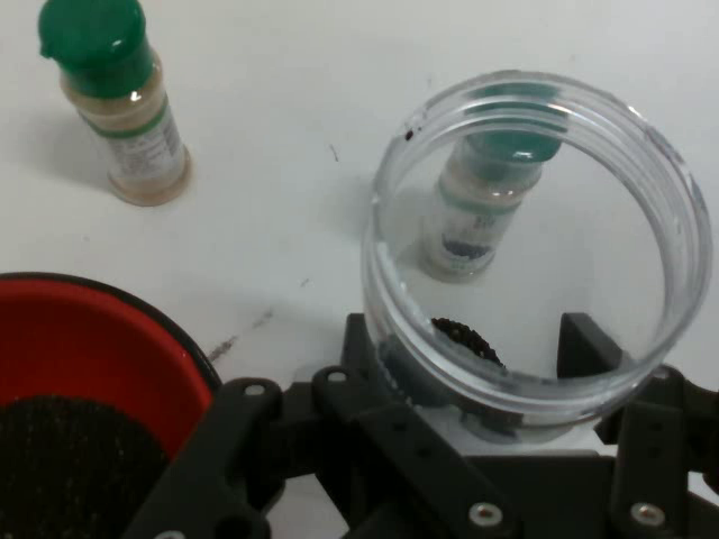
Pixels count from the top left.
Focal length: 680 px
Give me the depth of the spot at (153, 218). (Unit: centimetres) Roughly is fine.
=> 32 centimetres.
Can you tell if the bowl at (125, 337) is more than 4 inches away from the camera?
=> Yes.
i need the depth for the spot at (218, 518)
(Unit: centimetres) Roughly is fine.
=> 10 centimetres.
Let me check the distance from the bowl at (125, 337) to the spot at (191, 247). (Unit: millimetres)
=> 79 millimetres.
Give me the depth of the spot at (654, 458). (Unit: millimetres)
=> 109 millimetres.
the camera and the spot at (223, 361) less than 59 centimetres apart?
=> Yes.
